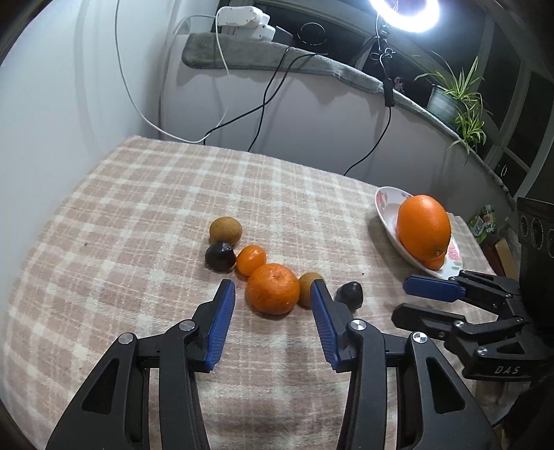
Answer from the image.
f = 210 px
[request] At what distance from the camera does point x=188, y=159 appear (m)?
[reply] 0.269
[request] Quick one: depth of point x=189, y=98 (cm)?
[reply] 37.5
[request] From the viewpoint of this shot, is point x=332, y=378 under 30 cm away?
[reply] Yes
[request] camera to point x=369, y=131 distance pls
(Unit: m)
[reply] 0.437
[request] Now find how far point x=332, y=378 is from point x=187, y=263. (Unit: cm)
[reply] 14.6
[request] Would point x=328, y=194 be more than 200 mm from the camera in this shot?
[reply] Yes
